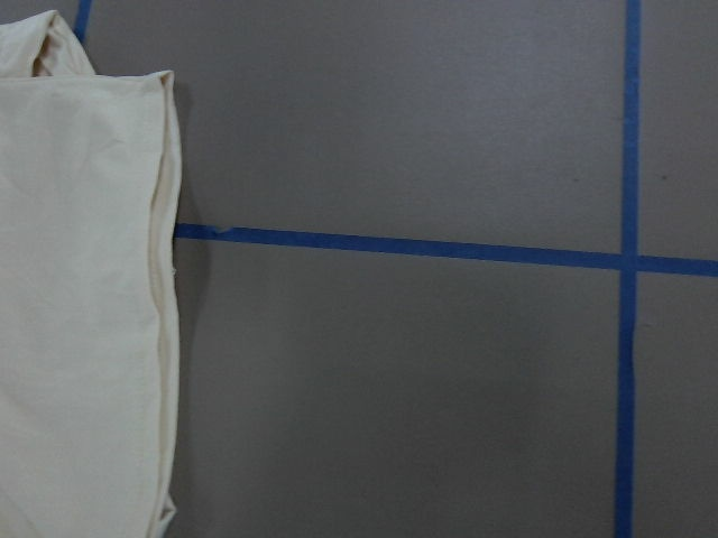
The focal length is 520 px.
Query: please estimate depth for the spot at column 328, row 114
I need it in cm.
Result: 35.9
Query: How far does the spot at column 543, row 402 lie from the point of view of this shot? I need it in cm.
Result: 31.3
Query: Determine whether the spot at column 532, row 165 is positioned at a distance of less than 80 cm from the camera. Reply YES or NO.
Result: YES
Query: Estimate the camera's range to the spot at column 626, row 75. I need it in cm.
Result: 34.7
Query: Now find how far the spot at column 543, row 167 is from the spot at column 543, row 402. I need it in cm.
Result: 15.0
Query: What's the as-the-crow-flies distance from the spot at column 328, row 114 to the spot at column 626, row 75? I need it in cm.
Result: 20.2
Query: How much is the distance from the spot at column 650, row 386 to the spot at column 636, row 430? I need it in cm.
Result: 2.8
